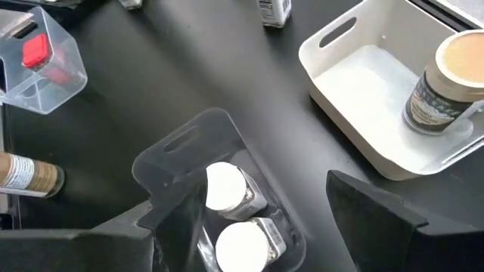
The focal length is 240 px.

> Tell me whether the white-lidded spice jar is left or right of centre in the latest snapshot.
right
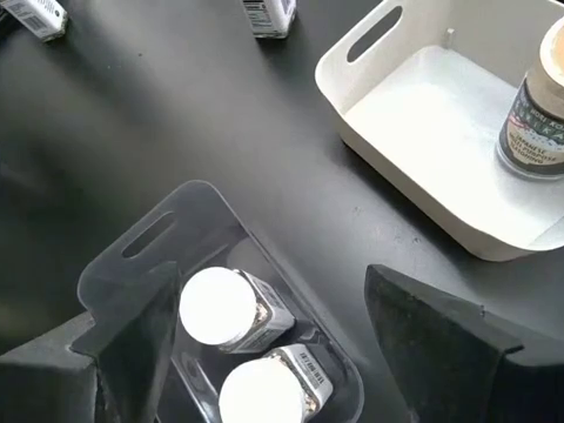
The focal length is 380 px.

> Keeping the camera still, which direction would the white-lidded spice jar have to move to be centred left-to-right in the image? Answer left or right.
left
